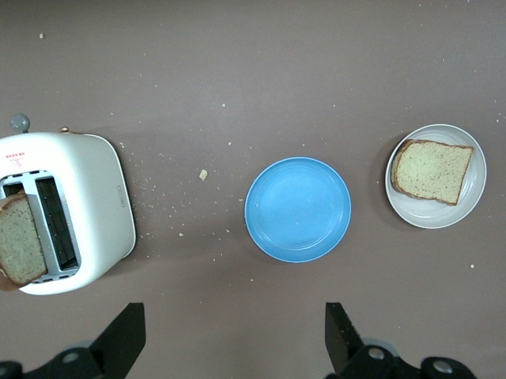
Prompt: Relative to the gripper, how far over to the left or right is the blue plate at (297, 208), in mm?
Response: Maybe 90 millimeters to the right.

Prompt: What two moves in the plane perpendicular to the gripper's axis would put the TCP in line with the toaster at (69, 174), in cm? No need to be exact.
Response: To line the gripper up with the toaster at (69, 174) in its own frame, it should move 24 centimeters to the left and 7 centimeters up.

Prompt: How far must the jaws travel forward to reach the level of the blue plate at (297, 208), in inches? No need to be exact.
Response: It's 17 inches.

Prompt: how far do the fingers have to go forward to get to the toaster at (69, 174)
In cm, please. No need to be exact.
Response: 25 centimeters ahead.

